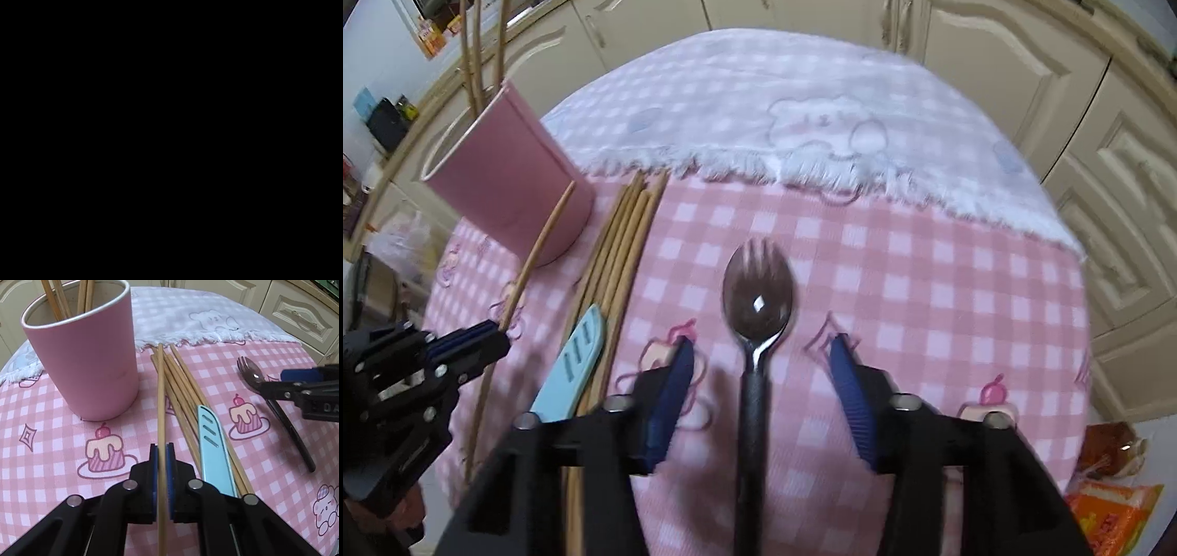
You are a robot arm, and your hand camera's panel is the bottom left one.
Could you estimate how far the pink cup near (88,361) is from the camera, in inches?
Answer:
Estimated at 3.9 in.
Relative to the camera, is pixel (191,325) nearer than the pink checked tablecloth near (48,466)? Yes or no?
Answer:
No.
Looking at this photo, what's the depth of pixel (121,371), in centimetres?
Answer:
12.9 cm.
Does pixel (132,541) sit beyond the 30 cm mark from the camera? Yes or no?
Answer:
No.
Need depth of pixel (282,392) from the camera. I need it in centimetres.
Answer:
The depth is 14.1 cm.
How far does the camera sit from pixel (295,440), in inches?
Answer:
It's about 6.7 in away.
